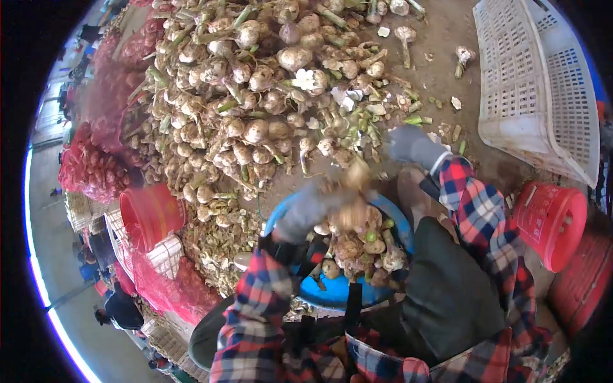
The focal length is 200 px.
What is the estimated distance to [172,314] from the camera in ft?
3.785

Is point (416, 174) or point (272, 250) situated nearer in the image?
point (272, 250)

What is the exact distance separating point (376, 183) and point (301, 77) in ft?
1.045

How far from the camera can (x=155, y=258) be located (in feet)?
1.902

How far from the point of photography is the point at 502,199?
204 mm

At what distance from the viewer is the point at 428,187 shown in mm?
330

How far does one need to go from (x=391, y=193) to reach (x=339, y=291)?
12.86 inches

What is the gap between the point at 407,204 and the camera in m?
0.444

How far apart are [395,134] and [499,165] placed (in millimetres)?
413

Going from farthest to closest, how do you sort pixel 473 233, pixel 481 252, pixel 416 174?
pixel 416 174
pixel 473 233
pixel 481 252

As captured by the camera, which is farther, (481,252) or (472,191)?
(472,191)

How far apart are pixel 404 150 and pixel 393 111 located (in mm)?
178

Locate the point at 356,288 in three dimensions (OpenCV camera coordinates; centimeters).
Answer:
(7.4, 22.2, 41.2)

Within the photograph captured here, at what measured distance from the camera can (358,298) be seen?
0.400m

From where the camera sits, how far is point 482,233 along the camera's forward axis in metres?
0.211

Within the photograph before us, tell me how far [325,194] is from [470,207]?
8.64 inches

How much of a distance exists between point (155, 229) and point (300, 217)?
61.0 centimetres

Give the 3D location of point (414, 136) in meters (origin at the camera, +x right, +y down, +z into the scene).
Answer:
(0.162, -0.102, 0.316)

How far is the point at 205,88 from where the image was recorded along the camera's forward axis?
0.350m

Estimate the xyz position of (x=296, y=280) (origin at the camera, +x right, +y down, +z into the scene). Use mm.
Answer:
(-46, 143, 297)

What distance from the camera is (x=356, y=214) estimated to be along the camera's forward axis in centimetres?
26.4

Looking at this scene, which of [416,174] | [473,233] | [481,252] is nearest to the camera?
[481,252]
